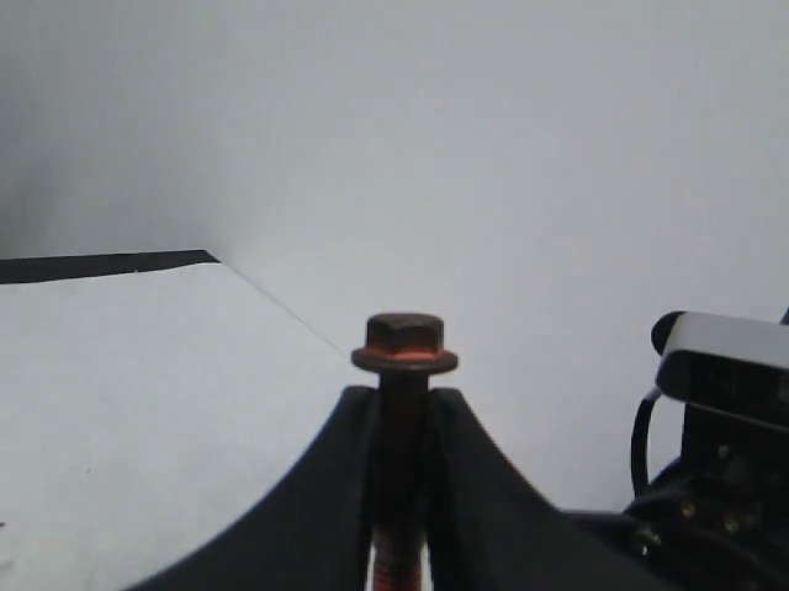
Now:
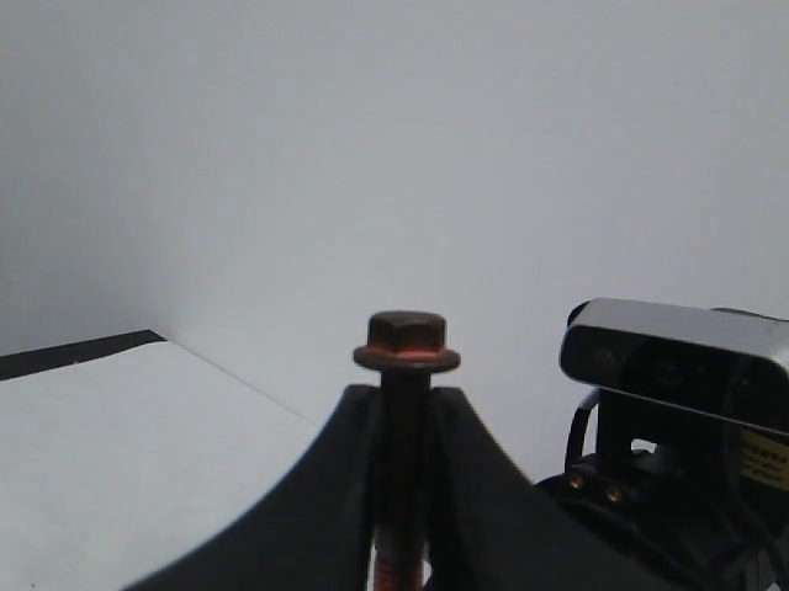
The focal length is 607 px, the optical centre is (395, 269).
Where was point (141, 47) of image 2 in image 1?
out of view
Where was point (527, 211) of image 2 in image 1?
[600, 192]
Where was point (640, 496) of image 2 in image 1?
moved
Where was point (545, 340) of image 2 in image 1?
[599, 324]
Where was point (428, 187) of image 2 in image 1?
[502, 157]
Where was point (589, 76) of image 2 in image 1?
[688, 62]
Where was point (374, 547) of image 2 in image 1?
moved
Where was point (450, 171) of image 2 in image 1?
[527, 144]
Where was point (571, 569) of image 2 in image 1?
on the gripper
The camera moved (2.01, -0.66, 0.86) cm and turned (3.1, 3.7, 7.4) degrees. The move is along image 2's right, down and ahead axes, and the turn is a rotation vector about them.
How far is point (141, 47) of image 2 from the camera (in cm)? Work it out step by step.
In image 1: out of view, so can't triangulate
Depth ≈ 69.7 cm
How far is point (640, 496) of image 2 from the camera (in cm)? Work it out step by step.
In image 1: it moved, so can't triangulate
Depth ≈ 18.3 cm
